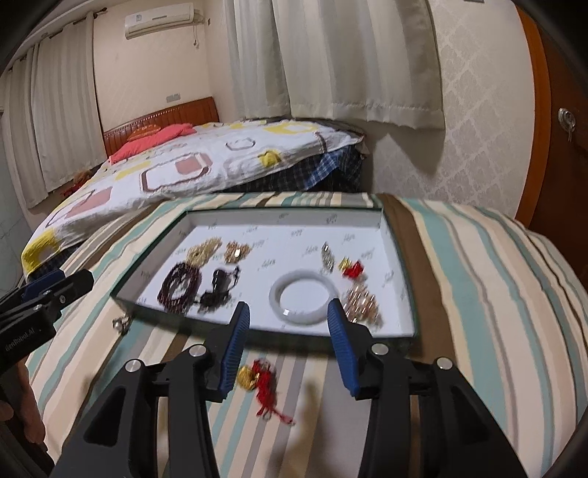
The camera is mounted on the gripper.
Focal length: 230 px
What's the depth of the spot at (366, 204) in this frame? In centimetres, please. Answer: 36.9 centimetres
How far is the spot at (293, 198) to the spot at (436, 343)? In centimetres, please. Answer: 33.9 centimetres
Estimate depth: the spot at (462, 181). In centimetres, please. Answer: 58.8 centimetres
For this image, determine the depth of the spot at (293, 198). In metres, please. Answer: 0.416 metres
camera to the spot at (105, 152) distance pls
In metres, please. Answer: 1.676 metres
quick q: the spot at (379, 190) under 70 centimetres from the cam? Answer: No
